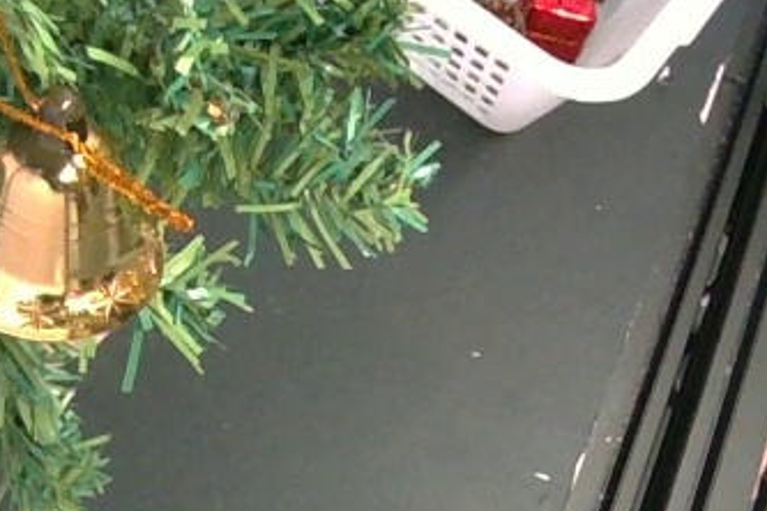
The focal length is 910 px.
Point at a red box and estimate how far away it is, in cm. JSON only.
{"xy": [558, 5], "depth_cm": 44.4}
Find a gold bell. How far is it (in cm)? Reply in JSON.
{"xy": [47, 254], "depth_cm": 13.9}
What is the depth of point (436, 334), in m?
0.418
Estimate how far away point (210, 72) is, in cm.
15.4
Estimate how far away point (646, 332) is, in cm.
44.6
